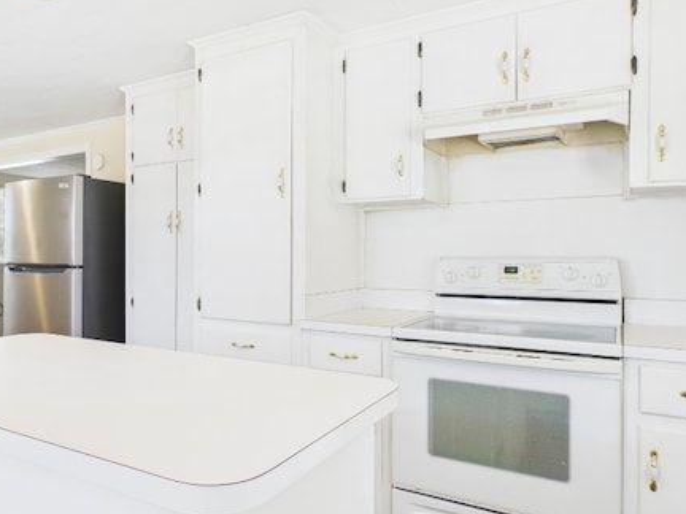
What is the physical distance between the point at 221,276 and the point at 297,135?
2.54 ft

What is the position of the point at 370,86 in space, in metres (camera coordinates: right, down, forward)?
(0.13, -0.81, 2.57)

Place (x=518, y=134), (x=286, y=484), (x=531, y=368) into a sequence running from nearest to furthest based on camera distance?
(x=286, y=484) → (x=531, y=368) → (x=518, y=134)

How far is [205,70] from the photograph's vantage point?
2616mm

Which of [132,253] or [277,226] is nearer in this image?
[277,226]

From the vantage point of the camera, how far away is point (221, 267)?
102 inches

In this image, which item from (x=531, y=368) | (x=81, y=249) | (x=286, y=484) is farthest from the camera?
(x=81, y=249)

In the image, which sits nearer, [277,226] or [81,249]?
[277,226]

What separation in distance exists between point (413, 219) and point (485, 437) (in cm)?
115

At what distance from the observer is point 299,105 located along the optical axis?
2.40 meters

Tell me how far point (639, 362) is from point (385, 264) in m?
1.29

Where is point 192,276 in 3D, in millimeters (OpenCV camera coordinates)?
(-862, 112, 3028)

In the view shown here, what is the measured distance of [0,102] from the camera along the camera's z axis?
137 inches

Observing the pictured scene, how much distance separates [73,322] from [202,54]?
1758 mm

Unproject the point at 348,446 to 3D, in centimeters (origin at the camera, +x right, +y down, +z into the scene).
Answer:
(1, 39, 113)

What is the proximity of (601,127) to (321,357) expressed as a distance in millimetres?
1516

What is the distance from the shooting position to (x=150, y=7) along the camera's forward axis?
2.21 meters

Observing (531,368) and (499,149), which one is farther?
(499,149)

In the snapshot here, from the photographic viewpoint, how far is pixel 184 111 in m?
3.10

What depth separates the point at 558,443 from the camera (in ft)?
6.38

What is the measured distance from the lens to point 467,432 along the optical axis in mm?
2072

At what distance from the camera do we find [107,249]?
336 cm

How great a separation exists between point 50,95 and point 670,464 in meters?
3.74
